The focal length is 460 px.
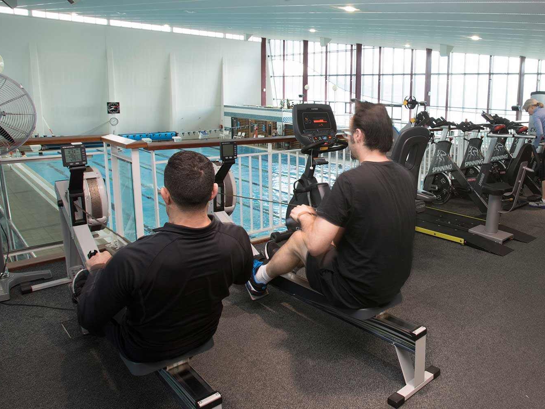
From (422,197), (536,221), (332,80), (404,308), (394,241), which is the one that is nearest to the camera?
(394,241)

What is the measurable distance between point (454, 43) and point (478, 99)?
6761 mm

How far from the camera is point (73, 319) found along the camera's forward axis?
2.92 meters

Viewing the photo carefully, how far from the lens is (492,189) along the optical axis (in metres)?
4.19

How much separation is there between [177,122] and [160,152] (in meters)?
2.04

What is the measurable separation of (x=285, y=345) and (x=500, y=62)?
1638 centimetres

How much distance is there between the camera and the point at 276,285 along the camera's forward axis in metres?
2.81

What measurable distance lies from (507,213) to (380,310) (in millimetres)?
4052

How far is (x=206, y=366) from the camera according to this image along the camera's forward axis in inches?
94.8

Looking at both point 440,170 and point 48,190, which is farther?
point 48,190

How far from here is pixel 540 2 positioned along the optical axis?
4105 mm

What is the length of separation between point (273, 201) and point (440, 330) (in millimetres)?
1521

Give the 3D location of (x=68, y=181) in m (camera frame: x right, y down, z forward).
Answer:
(-1.29, -0.15, 3.10)

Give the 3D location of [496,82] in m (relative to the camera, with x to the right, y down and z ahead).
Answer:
(8.16, -4.46, 15.82)

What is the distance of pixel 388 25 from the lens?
8.61 m

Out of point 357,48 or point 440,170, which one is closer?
point 440,170

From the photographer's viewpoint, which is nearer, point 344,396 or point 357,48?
point 344,396

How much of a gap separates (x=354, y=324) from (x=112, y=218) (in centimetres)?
371

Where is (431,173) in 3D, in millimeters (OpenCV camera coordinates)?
(2037, -394, 5646)

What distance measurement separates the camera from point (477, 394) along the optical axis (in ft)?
6.81

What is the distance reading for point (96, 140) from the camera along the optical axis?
13.3ft

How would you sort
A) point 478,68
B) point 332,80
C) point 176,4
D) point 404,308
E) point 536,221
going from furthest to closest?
point 332,80, point 478,68, point 176,4, point 536,221, point 404,308

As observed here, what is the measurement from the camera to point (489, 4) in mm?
4694
